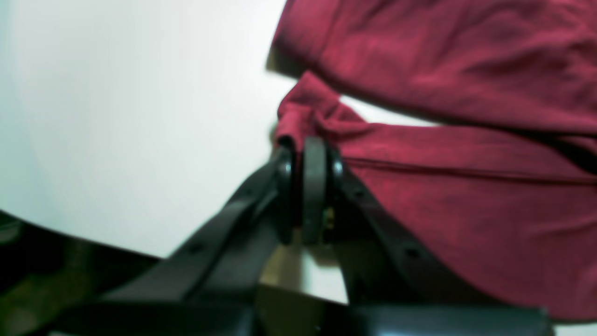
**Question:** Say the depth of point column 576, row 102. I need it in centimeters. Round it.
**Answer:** 14 cm

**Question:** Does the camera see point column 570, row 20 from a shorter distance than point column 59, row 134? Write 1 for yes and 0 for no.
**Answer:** 0

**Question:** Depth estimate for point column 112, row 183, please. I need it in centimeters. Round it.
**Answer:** 12 cm

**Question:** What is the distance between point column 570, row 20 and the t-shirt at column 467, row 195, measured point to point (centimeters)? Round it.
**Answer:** 12 cm

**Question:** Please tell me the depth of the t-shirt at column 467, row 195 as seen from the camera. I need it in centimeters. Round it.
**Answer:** 13 cm

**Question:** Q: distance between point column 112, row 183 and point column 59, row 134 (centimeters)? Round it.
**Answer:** 3 cm

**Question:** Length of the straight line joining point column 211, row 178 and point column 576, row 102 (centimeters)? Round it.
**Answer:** 20 cm

